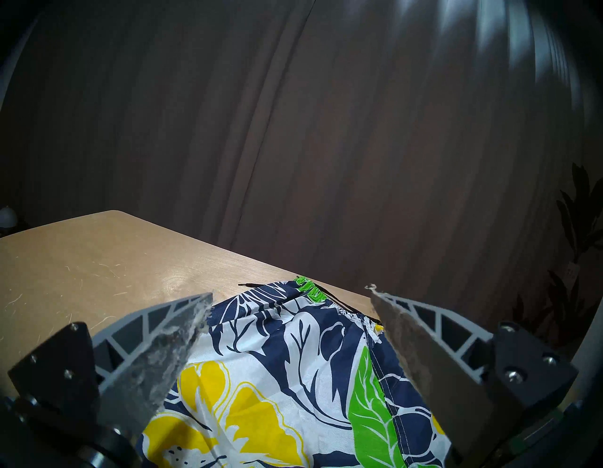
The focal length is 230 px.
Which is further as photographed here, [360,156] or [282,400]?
[360,156]

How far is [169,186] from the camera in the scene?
1.09 m

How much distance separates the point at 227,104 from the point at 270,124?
0.22m

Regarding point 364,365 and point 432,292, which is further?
point 432,292

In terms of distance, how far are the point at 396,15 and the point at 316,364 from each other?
145.3 centimetres

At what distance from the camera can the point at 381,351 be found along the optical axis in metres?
0.28

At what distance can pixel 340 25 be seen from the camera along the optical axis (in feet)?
3.05

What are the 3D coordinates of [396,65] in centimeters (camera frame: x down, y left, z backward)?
(-78.2, -45.6, -95.7)

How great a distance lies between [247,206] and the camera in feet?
3.63

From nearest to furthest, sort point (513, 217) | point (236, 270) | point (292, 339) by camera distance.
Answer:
point (292, 339), point (236, 270), point (513, 217)

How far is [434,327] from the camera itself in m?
0.07

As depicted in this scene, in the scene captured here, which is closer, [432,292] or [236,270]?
[236,270]

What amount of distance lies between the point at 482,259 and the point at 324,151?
3.180 ft

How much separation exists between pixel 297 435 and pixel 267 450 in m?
0.03

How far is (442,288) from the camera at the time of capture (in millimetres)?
1118

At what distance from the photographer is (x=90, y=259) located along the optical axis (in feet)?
0.90

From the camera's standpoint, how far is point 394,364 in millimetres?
259

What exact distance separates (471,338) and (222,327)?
8.48 inches

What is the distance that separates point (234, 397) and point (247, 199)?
1.00 m

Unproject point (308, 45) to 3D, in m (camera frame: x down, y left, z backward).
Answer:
(-0.858, -0.047, -0.951)

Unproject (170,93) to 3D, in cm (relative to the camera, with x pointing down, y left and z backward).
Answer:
(-67.6, 62.4, -100.2)

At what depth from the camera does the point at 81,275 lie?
0.24m

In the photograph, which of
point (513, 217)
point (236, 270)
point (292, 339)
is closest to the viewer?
point (292, 339)
